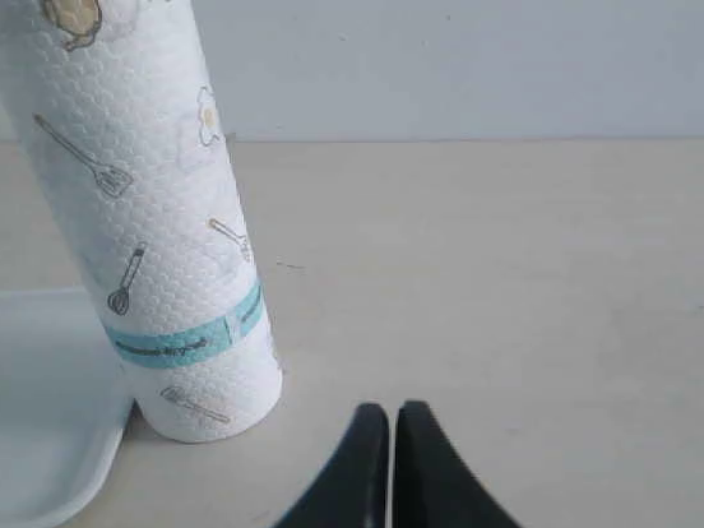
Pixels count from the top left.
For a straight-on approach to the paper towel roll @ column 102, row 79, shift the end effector 4.1 inches to the left and 2.3 inches up.
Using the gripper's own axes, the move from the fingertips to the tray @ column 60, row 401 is 7.7 inches to the left, 4.9 inches down and 8.9 inches forward.
